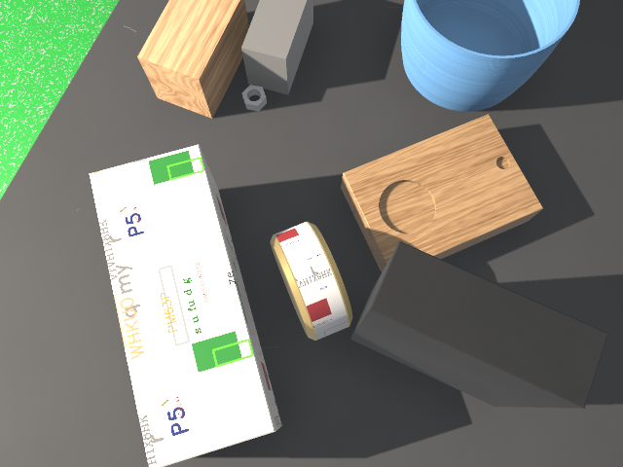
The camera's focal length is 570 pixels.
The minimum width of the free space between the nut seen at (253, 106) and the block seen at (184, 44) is 0.7 in.
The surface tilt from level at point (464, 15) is 0°.
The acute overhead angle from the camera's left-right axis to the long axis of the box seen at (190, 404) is 73°.
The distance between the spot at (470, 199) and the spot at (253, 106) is 8.1 in.
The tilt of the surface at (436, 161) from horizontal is 0°.
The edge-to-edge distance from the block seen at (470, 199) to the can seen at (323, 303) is 1.7 in.
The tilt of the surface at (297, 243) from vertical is 60°.
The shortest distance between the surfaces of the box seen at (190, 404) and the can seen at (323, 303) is 1.2 in.
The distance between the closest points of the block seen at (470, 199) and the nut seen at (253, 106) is 4.1 in.
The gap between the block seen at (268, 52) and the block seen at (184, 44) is 0.5 in.
